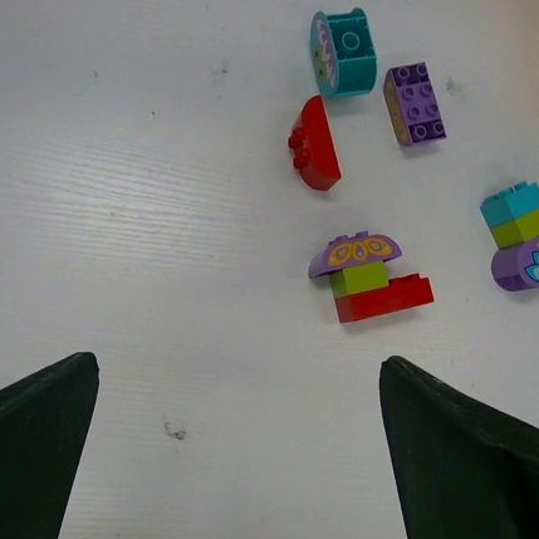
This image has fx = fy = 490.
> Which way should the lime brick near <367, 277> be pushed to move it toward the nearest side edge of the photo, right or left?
Right
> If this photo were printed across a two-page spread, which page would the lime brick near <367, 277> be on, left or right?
Right
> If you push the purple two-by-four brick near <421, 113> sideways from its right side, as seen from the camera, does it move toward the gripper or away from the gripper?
Toward the gripper
